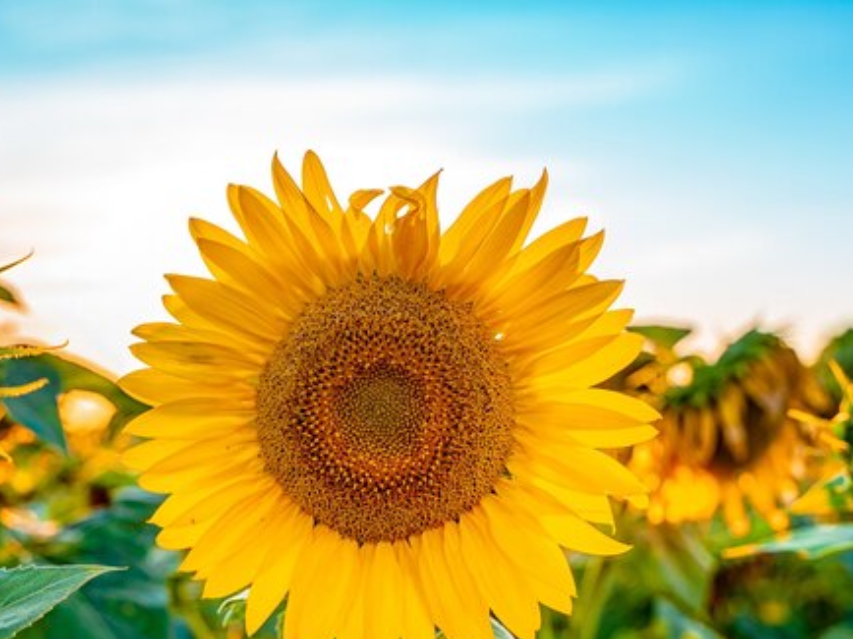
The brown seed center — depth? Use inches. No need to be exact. 34
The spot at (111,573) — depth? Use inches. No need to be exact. 44
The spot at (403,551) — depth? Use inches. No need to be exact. 33
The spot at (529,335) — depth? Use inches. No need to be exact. 32
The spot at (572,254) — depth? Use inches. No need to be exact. 31
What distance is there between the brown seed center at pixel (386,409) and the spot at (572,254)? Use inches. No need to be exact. 4
